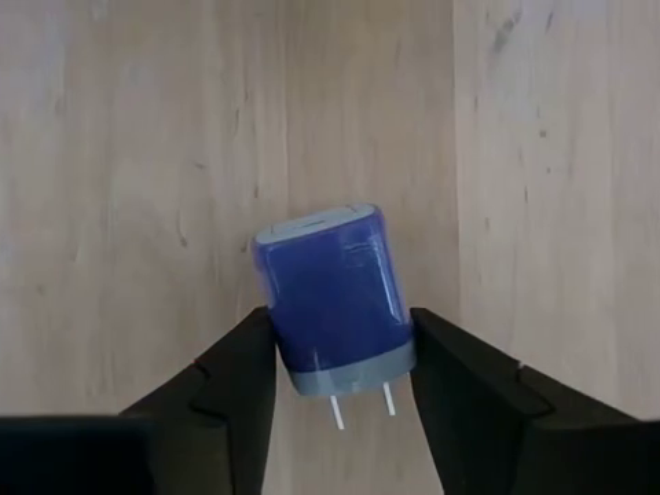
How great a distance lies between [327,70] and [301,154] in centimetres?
2.4

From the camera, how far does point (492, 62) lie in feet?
0.421

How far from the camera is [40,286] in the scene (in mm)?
110

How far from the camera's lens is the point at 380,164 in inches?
4.85

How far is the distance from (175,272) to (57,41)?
6.8 centimetres

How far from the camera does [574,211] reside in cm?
13.1

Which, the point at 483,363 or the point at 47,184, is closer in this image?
the point at 483,363

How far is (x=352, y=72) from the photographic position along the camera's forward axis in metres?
0.122

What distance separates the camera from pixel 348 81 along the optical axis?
0.401 ft

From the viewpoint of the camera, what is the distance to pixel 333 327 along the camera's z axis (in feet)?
0.287

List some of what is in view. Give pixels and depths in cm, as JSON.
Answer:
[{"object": "small blue wall charger", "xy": [333, 296], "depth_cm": 8.7}]

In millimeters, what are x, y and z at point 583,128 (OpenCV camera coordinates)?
(72, -34, 132)

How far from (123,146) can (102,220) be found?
20mm

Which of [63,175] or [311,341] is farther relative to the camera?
[63,175]

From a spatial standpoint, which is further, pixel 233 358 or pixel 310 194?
pixel 310 194

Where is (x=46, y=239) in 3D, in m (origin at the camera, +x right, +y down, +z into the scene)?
(-0.074, -0.002, 0.110)

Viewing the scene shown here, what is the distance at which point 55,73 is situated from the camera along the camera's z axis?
111 mm

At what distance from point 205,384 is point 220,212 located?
0.060m
